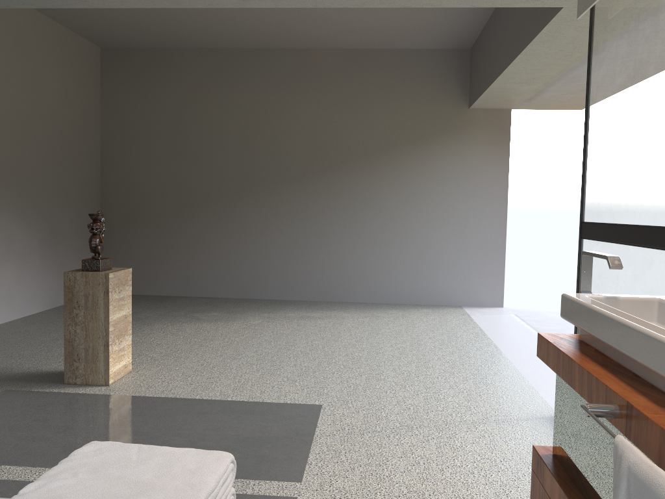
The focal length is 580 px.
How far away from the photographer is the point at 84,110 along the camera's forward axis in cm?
666

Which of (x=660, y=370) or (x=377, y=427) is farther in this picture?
(x=377, y=427)

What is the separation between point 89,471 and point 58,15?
5.94 metres

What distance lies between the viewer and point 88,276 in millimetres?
3507

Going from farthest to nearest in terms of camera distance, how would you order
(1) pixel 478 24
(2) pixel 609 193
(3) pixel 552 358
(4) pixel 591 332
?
1. (1) pixel 478 24
2. (2) pixel 609 193
3. (3) pixel 552 358
4. (4) pixel 591 332

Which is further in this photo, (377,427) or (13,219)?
(13,219)

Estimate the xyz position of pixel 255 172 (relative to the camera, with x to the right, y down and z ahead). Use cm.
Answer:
(-93, -86, 693)

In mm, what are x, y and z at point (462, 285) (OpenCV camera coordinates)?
(1537, 496, 6832)

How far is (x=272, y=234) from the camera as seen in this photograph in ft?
22.8

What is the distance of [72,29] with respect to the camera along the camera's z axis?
6275 mm

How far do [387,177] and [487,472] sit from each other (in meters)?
4.68

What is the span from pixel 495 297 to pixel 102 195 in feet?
16.2

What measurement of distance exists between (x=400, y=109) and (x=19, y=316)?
15.1ft

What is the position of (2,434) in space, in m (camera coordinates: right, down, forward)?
(-1.59, 0.92, 2.77)

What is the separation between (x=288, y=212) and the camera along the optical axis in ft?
22.8

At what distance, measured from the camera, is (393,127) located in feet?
22.2

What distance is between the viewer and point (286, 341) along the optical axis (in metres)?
4.83

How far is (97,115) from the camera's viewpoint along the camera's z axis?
6.95 meters

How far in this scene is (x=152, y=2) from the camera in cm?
340

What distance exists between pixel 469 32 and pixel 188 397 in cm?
470

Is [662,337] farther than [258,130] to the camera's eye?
No

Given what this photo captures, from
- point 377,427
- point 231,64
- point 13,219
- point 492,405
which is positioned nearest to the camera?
point 377,427

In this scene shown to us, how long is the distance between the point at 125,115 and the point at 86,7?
3636mm
